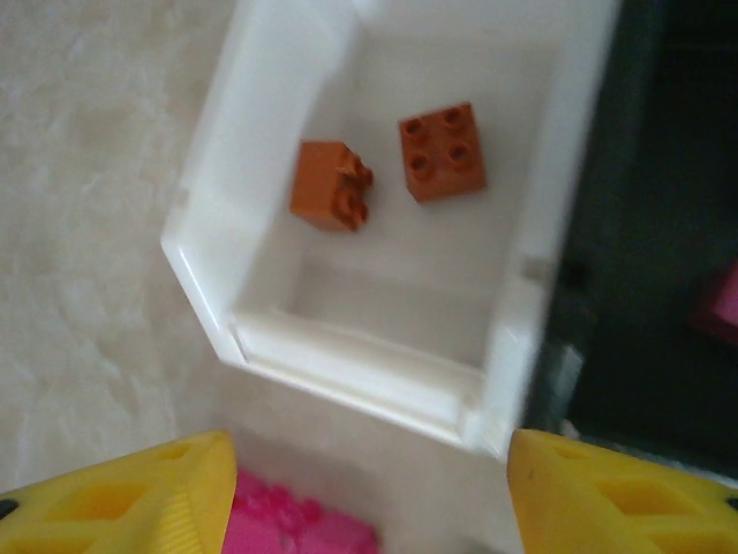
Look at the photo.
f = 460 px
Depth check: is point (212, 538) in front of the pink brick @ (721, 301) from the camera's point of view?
yes

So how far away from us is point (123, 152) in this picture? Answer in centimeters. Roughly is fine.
Roughly 28 centimeters from the viewpoint.

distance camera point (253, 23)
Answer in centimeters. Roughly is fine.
Roughly 16 centimeters.

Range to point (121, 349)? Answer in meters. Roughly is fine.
Maybe 0.25 meters.

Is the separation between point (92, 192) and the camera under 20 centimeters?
no

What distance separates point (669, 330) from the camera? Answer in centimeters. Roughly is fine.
The camera is 16 centimeters from point (669, 330).

